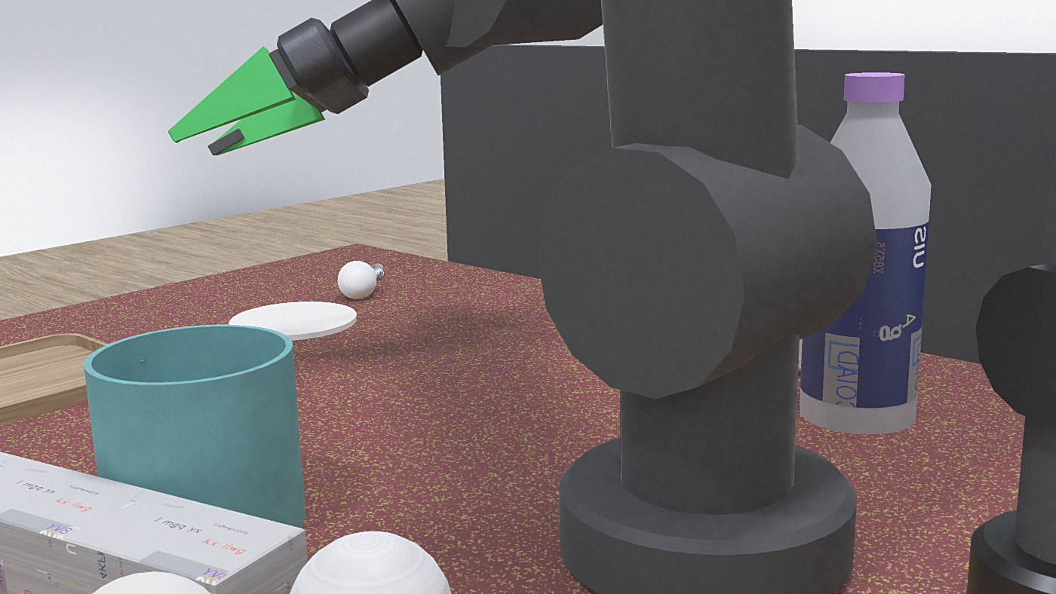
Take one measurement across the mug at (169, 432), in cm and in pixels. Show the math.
Actual size ≈ 8.6 cm
Edges: (93, 438), (298, 422)
Size in pixels = √((298 - 93)² + (438 - 422)²) = 206 px
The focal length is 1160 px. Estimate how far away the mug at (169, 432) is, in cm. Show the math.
Depth = focal length × actual size / size in pixels = 1160 × 8.6 / 206 = 48.4 cm
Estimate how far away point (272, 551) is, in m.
0.42
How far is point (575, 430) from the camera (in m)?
0.64
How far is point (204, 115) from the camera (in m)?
0.65
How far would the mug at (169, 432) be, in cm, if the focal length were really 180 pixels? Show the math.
Depth = focal length × actual size / size in pixels = 180 × 8.6 / 206 = 7.5 cm
